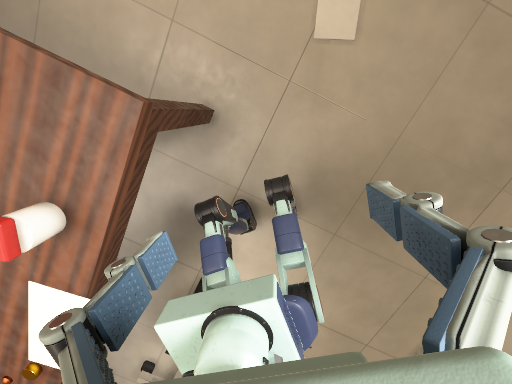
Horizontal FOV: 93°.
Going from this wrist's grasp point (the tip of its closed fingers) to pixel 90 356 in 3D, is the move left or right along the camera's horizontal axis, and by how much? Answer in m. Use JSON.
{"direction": "left", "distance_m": 0.061}

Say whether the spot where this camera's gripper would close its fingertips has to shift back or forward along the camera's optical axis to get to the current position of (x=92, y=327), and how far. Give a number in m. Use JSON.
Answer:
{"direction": "back", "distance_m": 0.061}

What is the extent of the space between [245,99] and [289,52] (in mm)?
286

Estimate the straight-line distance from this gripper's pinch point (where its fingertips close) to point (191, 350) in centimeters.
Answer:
49.8

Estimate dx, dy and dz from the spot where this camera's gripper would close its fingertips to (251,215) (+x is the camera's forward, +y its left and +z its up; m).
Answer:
(1.172, 0.031, -0.107)

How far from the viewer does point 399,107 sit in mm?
1149

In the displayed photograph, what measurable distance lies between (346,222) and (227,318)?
1.045m

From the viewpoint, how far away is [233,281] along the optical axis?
0.780 meters

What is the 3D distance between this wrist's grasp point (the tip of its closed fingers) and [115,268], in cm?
9.3

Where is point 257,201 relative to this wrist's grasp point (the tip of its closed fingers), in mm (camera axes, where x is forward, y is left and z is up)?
(1182, -2, -31)

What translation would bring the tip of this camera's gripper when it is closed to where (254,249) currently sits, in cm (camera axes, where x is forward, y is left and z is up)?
(127.8, 1.5, -31.9)

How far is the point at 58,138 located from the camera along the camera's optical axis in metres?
0.539

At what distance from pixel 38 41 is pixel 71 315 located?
1650mm

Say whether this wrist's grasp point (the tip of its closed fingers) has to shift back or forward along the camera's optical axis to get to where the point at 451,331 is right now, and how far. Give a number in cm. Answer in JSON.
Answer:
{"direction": "back", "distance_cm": 11.1}

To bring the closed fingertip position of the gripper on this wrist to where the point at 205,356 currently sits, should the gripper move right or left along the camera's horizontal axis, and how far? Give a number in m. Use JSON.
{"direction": "left", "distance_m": 0.095}

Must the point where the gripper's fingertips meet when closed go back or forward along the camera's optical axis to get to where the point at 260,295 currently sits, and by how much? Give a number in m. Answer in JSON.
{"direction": "forward", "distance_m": 0.317}

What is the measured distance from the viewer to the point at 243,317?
0.469 meters

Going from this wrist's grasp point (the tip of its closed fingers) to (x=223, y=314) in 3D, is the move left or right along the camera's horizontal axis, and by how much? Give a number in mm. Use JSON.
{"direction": "left", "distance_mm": 71}

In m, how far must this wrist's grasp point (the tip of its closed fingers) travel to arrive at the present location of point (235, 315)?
0.375

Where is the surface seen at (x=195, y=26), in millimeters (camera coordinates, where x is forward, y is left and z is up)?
(1110, 275, 753)
